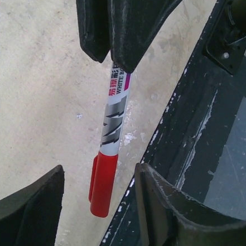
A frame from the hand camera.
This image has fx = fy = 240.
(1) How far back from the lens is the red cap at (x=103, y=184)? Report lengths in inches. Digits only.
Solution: 5.0
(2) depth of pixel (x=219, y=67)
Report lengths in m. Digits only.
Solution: 0.385
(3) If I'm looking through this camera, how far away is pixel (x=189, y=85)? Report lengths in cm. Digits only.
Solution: 35.8
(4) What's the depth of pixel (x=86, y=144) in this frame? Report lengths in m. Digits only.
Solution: 0.283
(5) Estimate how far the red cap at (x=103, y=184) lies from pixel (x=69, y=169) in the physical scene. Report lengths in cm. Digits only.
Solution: 15.4
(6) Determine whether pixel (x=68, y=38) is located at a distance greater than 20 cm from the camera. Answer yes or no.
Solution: yes
